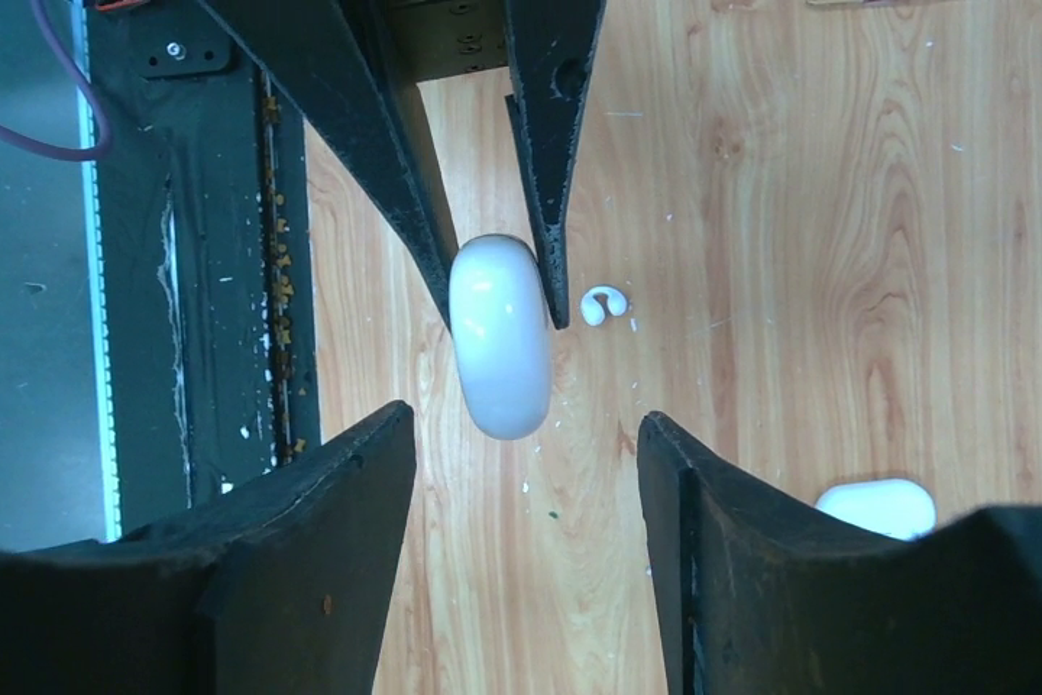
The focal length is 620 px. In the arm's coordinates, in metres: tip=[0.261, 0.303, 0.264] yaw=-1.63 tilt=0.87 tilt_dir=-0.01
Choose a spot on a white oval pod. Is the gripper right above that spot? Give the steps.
White oval pod: pixel (498, 304)
Where the gripper would land: (525, 417)
Error right in the picture ≈ -0.006 m
Error up in the picture ≈ 0.027 m
Picture right, in the arm's axes = (cos(yaw), sin(yaw)) = (cos(-1.63), sin(-1.63)) = (-0.059, -0.998)
Picture up, in the arm's axes = (-sin(yaw), cos(yaw)) = (0.998, -0.059)
Move = error right × picture right + error up × picture up = -0.006 × (-0.059, -0.998) + 0.027 × (0.998, -0.059) = (0.027, 0.004) m
Goal = tip + move = (0.261, 0.303) + (0.027, 0.004) = (0.288, 0.307) m
Distance to move = √(0.027² + 0.004²) = 0.027 m
Lined up (within 0.02 m)? 0.027 ≥ 0.02, so no
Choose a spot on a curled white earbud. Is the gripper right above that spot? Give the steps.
Curled white earbud: pixel (617, 303)
Where the gripper would land: (525, 417)
Error right in the picture ≈ 0.030 m
Error up in the picture ≈ 0.041 m
Picture right, in the arm's axes = (cos(yaw), sin(yaw)) = (cos(-1.63), sin(-1.63)) = (-0.059, -0.998)
Picture up, in the arm's axes = (-sin(yaw), cos(yaw)) = (0.998, -0.059)
Move = error right × picture right + error up × picture up = 0.030 × (-0.059, -0.998) + 0.041 × (0.998, -0.059) = (0.039, -0.032) m
Goal = tip + move = (0.261, 0.303) + (0.039, -0.032) = (0.300, 0.271) m
Distance to move = √(0.039² + (-0.032)²) = 0.050 m
Lined up (within 0.02 m)? 0.050 ≥ 0.02, so no
